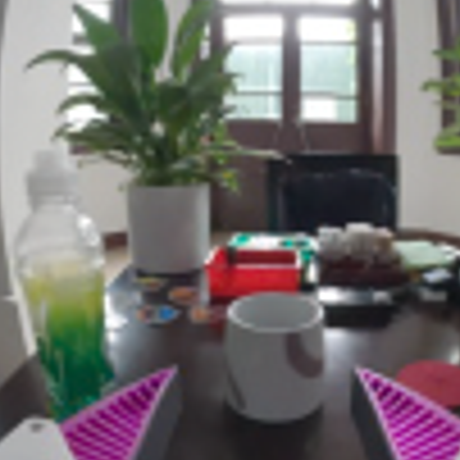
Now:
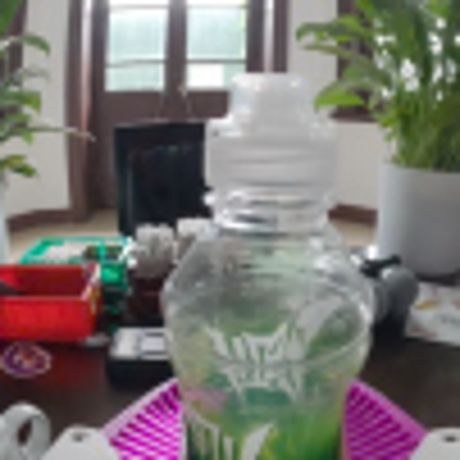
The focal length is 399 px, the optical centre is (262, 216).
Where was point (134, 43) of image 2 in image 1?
[251, 75]
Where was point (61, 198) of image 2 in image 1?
hidden
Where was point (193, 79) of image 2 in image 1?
[307, 111]
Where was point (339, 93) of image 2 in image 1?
[454, 133]
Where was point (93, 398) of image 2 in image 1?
hidden
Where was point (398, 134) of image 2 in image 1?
out of view
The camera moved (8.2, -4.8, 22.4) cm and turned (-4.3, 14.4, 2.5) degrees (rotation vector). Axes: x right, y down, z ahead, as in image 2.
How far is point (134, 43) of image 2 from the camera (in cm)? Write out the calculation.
In image 1: (251, 75)
Lens distortion: too large to triangulate
Estimated depth: about 334.5 cm
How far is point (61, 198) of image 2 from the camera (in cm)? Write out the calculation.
In image 1: hidden, so can't triangulate
Estimated depth: about 318.2 cm
